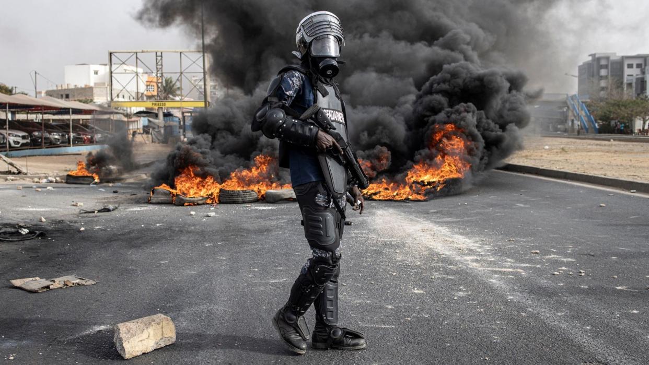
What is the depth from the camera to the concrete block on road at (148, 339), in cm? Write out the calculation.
Opposite edges: (114, 344), (175, 326)
Real span parallel to the image plane ~ 34.9 cm
Span in the image = sqrt((175 - 114)**2 + (344 - 326)**2) = 64 px
Focal length ~ 550 px
Distance = focal length * real span / span in the image = 550 * 34.9 / 64 = 299.9 cm
